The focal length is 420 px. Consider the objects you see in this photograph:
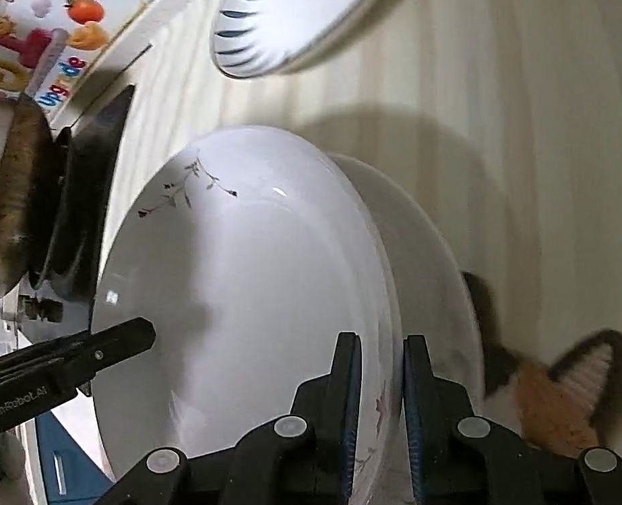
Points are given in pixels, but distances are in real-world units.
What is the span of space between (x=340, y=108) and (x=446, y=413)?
0.19 m

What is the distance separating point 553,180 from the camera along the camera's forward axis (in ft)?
0.48

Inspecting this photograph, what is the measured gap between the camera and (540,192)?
14.8cm

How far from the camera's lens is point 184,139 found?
1.131 ft

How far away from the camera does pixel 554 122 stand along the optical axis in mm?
146

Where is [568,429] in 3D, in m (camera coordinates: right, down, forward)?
(0.095, 0.069, 0.126)

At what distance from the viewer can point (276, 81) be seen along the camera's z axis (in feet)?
0.89

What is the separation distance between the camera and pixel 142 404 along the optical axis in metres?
0.22

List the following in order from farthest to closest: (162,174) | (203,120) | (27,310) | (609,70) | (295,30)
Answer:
(27,310), (203,120), (295,30), (162,174), (609,70)

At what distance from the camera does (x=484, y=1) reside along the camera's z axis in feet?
0.57

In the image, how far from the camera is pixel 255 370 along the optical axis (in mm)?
188

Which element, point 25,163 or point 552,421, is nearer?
point 552,421

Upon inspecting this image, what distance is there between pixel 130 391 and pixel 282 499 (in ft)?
0.61

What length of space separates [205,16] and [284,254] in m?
0.34

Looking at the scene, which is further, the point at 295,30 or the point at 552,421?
the point at 295,30

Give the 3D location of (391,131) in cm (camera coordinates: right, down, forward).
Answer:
(4.0, -6.1, 20.1)

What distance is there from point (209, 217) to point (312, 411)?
0.472 feet

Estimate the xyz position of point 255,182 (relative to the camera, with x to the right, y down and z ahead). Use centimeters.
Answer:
(-2.6, -3.2, 18.9)

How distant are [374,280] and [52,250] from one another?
1.571 ft

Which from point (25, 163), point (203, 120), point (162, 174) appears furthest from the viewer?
point (25, 163)

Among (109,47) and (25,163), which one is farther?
(109,47)

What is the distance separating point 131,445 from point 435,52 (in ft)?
0.89

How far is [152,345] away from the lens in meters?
0.23
